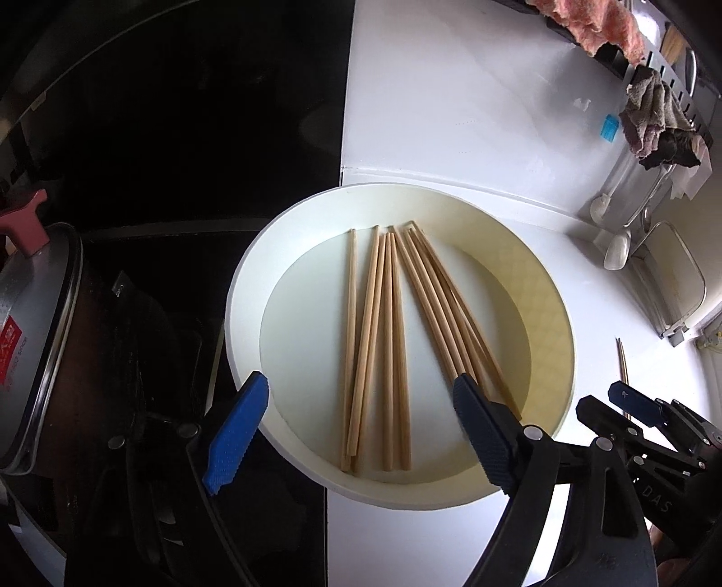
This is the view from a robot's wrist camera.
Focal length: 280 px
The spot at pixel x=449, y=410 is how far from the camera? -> 20.3 cm
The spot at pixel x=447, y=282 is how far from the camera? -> 26.5 cm
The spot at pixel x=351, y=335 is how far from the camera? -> 22.6 cm
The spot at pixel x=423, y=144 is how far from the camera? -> 32.3 cm
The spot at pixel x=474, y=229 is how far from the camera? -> 28.1 cm
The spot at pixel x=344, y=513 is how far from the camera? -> 17.2 cm
